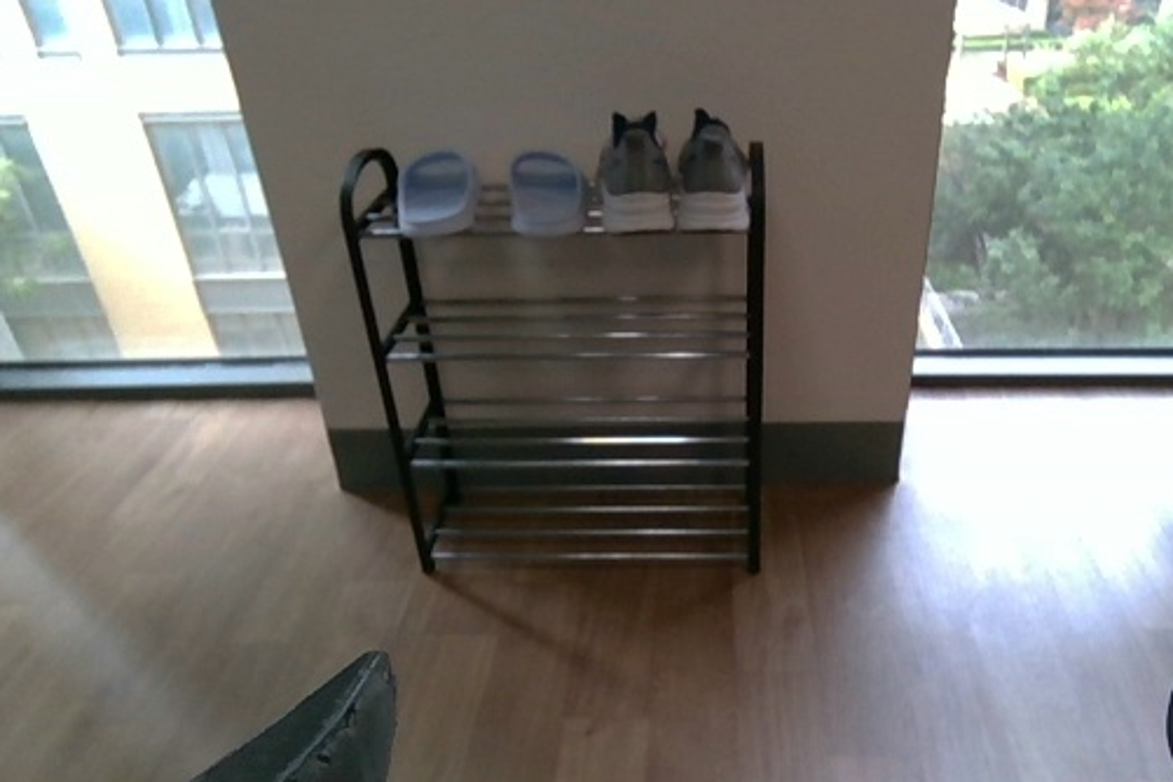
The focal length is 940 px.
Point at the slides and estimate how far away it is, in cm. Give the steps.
Location: (434, 195)
Edge pixels: (399, 194), (478, 194)
Apparent size = 478 − 399 = 79 px
Actual size ≈ 10.2 cm
Depth = focal length × actual size / apparent size = 940 × 10.2 / 79 = 121.4 cm
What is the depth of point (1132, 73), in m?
1.607
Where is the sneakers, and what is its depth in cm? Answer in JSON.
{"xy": [640, 174], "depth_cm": 117.5}
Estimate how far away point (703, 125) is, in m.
1.212
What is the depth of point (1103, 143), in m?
1.671
